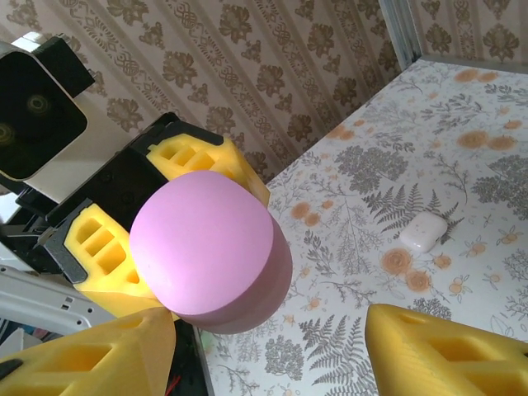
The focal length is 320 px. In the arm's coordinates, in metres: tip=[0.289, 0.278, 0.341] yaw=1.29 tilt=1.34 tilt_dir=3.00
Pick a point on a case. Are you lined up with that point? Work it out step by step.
Case: pixel (424, 232)
Going straight down, the gripper lands at: (270, 320)
Gap right in the picture ≈ 0.067 m
Gap up in the picture ≈ 0.243 m
Picture right, in the arm's axes = (cos(yaw), sin(yaw)) = (cos(1.29), sin(1.29)) = (0.277, 0.961)
Picture up, in the arm's axes = (-sin(yaw), cos(yaw)) = (-0.961, 0.277)
Move = gap right · picture right + gap up · picture up = 0.067 · (0.277, 0.961) + 0.243 · (-0.961, 0.277) = (-0.215, 0.132) m
New position = tip + move = (0.289, 0.278) + (-0.215, 0.132) = (0.074, 0.410) m
Length of the move = √((-0.215)² + 0.132²) = 0.252 m
Lined up (within 0.02 m)? 0.252 ≥ 0.02, so no
